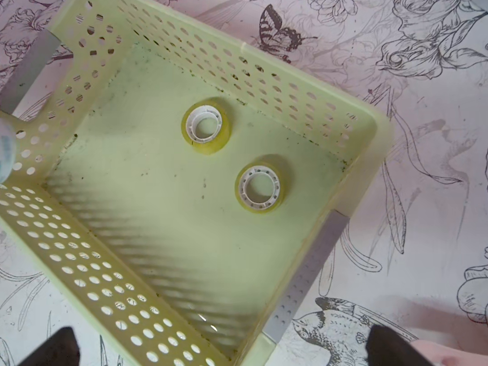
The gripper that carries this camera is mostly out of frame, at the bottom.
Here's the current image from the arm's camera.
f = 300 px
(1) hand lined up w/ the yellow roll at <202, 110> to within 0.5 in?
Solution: Nope.
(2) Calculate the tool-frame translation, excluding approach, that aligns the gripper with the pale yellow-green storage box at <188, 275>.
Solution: Left: 3.4 cm, then down: 11.1 cm.
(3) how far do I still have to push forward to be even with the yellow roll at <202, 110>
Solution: Approx. 23.0 cm.
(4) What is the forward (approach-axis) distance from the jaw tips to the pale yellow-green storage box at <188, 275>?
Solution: Approx. 14.6 cm.
